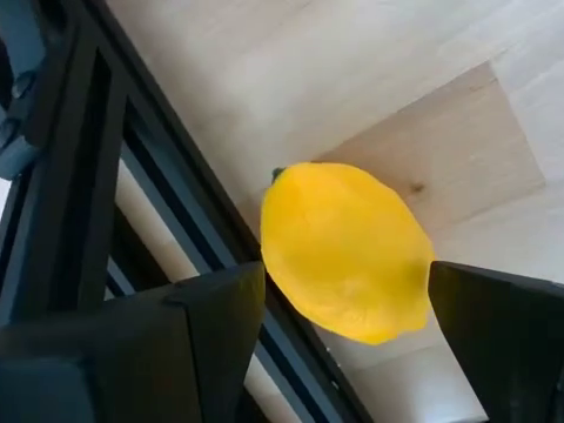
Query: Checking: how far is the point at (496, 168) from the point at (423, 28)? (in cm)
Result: approx. 5.0 centimeters
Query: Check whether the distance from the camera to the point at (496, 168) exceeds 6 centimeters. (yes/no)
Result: yes
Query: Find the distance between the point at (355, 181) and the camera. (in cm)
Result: approx. 11.1 centimeters
